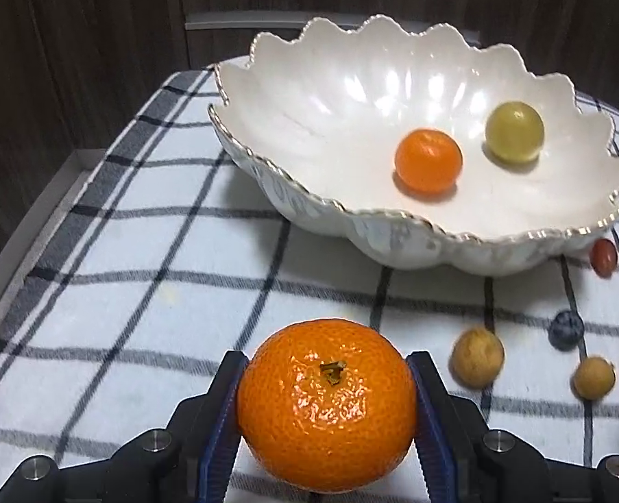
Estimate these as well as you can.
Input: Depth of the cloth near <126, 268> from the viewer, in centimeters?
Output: 23
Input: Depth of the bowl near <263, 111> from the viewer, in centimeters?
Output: 29
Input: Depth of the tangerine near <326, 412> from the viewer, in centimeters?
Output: 8
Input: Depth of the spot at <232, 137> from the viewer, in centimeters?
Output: 21
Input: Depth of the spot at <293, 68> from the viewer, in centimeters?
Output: 32
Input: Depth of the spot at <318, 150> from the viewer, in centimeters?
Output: 30
